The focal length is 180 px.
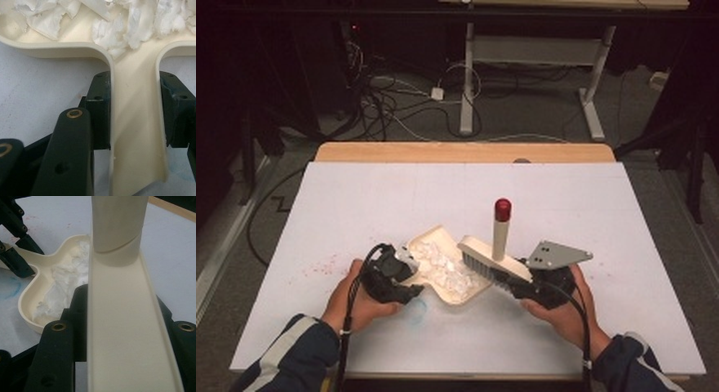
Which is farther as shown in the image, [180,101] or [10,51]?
[10,51]

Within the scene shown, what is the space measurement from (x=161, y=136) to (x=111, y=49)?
0.055 meters

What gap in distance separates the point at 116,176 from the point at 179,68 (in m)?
0.076

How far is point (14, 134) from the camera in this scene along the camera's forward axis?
4.63 inches

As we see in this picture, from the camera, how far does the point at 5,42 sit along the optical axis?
0.309 feet

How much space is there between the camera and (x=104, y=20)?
104 millimetres

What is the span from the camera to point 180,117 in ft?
0.228

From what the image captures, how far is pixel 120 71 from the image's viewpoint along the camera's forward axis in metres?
0.100

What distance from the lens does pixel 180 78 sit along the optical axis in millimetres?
109

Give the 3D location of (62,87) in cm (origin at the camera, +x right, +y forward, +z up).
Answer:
(-2.2, 11.9, 0.7)

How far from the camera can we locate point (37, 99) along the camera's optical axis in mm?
119

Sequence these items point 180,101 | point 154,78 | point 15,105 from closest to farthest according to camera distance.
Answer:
point 180,101 < point 154,78 < point 15,105

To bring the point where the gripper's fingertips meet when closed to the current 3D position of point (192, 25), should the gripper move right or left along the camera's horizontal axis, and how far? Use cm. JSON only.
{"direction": "right", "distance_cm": 3.4}

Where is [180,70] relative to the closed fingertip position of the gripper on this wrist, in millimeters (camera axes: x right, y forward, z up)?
(33, 3, 13)

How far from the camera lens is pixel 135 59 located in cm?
9.9

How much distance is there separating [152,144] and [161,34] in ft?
0.201

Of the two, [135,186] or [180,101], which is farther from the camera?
[135,186]

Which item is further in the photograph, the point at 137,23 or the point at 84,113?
the point at 137,23

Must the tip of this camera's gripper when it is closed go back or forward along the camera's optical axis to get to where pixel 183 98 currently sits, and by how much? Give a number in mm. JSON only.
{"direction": "back", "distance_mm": 36}

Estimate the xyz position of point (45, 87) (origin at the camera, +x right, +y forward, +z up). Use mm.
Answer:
(-33, 120, 7)

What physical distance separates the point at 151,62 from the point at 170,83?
22mm

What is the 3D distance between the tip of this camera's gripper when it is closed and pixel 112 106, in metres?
0.025

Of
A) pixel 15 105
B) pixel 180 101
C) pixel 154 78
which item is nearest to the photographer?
pixel 180 101

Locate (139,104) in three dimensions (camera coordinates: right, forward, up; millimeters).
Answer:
(23, 95, -3)

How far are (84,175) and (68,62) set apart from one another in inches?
3.39

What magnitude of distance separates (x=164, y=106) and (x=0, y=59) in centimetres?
11.0

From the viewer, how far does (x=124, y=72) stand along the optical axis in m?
0.099
